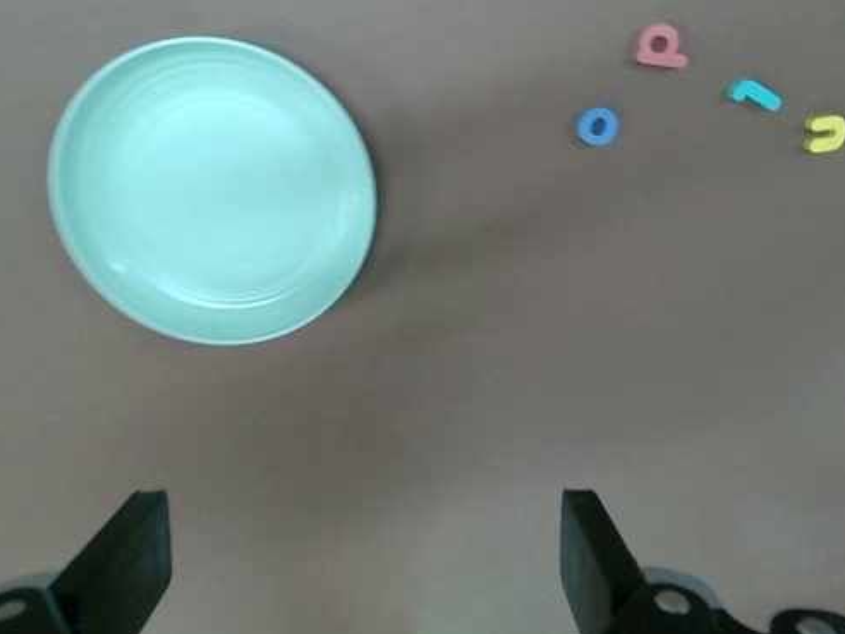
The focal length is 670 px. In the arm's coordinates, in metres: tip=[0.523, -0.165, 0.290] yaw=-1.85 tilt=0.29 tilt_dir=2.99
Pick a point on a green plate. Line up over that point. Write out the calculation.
Green plate: at (212, 193)
Going straight down, the gripper lands at: (374, 195)
Error right in the picture ≈ -0.105 m
Error up in the picture ≈ -0.002 m
Picture right, in the arm's axes = (cos(yaw), sin(yaw)) = (cos(-1.85), sin(-1.85)) = (-0.276, -0.961)
Picture up, in the arm's axes = (-sin(yaw), cos(yaw)) = (0.961, -0.276)
Move = error right × picture right + error up × picture up = -0.105 × (-0.276, -0.961) + (-0.002) × (0.961, -0.276) = (0.027, 0.101) m
Target = tip + move = (0.523, -0.165) + (0.027, 0.101) = (0.550, -0.064) m
Distance to move = √(0.027² + 0.101²) = 0.105 m
Lined up to begin with (within 0.02 m)? 0.105 ≥ 0.02, so no
